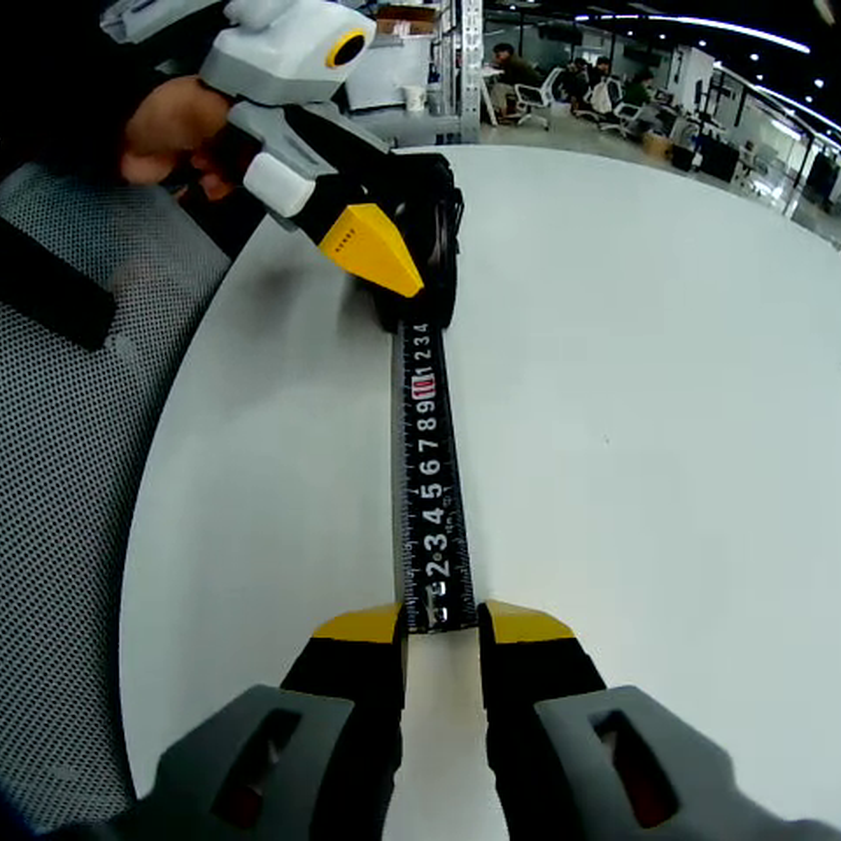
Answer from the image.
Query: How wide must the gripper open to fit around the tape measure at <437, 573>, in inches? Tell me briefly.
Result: I'd estimate 0.9 inches.
